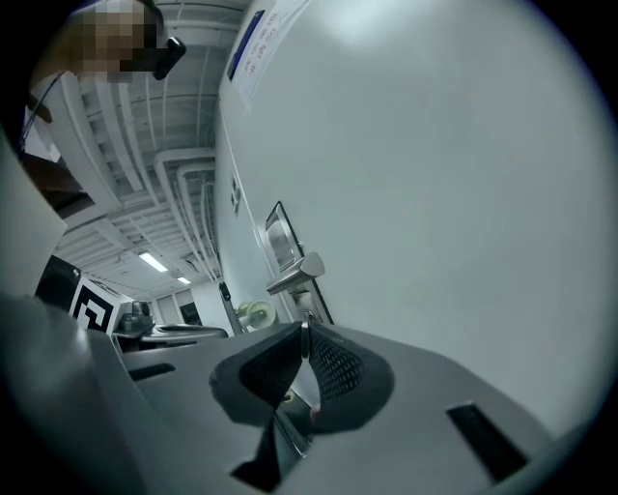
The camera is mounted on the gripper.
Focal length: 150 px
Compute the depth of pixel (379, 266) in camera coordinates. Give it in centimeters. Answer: 13.6 centimeters.
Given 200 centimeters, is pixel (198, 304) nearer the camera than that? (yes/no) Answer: No.
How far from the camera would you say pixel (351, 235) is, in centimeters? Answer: 15.3 centimeters.
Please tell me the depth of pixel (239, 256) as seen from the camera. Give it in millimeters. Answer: 864 millimeters.
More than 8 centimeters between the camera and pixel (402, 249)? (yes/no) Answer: Yes.
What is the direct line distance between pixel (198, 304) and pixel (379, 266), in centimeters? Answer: 517.7 centimeters.
